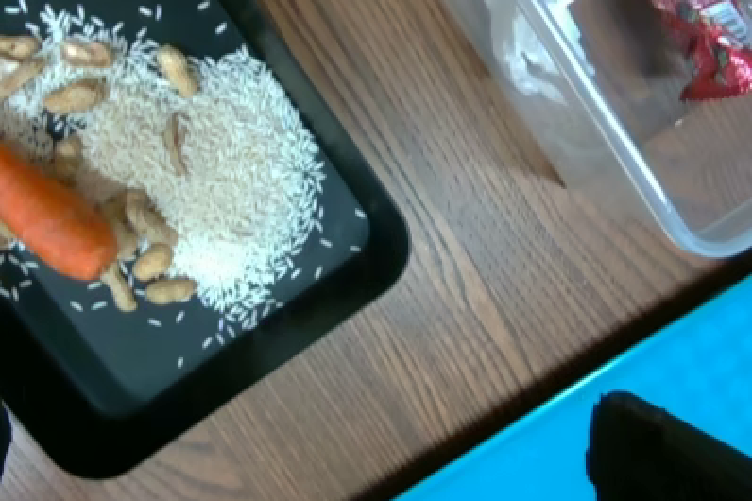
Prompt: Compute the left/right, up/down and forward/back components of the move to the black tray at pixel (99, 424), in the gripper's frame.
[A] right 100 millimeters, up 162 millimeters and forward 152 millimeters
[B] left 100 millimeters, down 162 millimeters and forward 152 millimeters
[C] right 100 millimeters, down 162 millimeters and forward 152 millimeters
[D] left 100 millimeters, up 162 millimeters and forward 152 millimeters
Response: [B] left 100 millimeters, down 162 millimeters and forward 152 millimeters

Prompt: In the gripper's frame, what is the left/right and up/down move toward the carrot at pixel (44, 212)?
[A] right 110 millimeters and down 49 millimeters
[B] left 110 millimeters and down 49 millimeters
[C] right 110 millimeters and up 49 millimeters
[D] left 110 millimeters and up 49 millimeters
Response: [B] left 110 millimeters and down 49 millimeters

